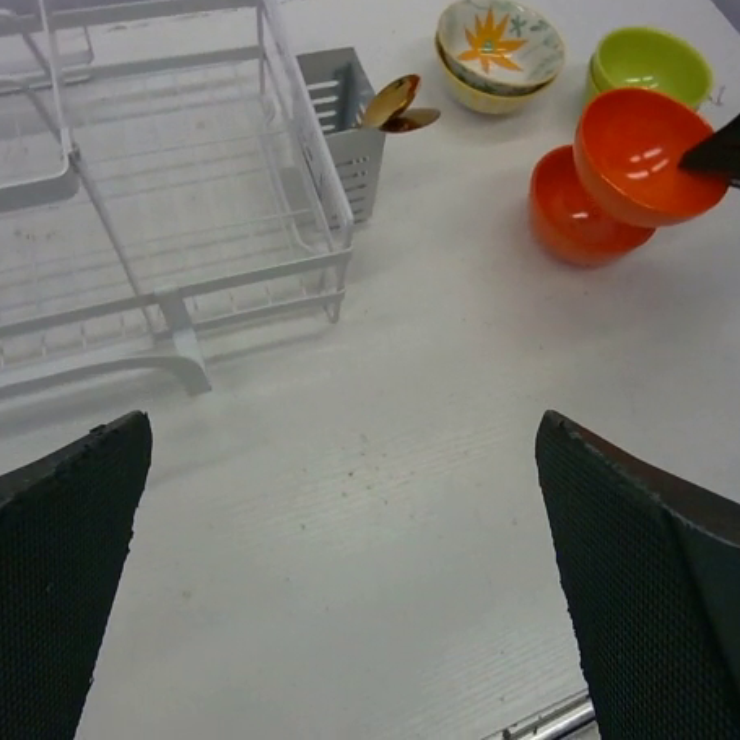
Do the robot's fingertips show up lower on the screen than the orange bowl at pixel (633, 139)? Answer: yes
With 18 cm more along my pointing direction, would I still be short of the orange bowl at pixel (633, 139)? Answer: yes
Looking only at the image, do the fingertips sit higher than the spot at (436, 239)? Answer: no
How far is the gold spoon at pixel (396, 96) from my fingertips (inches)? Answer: 11.8 in
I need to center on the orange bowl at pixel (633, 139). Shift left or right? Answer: right
